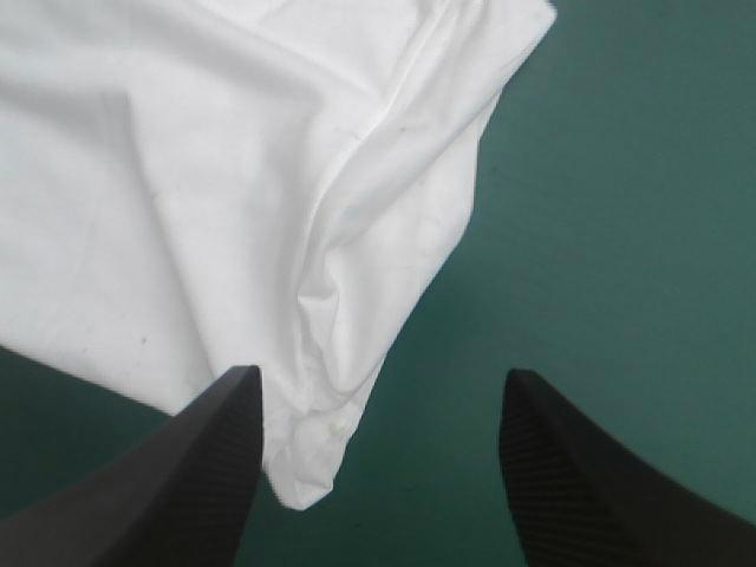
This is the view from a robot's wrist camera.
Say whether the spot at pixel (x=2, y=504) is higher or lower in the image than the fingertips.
Lower
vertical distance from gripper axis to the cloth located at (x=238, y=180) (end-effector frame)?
1.1cm up
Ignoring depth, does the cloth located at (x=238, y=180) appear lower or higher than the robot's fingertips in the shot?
Higher
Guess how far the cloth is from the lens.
Approx. 27.0cm
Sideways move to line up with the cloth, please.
6.6cm to the left
